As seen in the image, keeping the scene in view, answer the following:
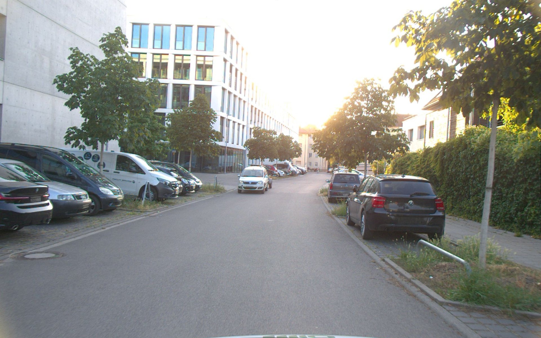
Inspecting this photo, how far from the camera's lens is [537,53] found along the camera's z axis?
578cm

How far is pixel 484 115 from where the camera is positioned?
7.30 metres

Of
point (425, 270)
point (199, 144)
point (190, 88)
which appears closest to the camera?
point (425, 270)

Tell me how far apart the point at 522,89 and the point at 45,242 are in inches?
337

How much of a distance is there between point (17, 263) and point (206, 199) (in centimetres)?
1616

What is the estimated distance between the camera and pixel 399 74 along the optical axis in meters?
7.32

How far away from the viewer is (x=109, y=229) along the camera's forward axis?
37.4 ft

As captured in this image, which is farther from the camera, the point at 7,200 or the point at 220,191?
the point at 220,191

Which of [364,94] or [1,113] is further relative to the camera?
[1,113]

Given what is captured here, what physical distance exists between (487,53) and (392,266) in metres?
3.39

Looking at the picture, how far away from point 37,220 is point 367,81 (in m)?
11.7

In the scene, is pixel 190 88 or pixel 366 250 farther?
pixel 190 88

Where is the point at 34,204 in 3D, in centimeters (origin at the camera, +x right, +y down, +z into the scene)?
(-468, 70, 883)

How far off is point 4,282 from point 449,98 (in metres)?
6.38

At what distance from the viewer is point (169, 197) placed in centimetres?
1734

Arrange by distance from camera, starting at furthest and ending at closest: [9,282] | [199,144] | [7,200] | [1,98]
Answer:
1. [199,144]
2. [1,98]
3. [7,200]
4. [9,282]

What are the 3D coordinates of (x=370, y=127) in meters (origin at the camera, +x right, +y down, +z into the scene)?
(3.24, -1.26, 15.47)

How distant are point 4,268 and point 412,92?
6714 millimetres

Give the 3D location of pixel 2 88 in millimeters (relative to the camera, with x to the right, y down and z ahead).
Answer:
(-11234, -3082, 18760)

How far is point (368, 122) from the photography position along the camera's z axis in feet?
50.9

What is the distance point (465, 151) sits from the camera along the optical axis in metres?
15.3

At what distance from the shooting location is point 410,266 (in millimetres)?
7063

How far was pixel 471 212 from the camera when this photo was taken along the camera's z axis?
15677 millimetres
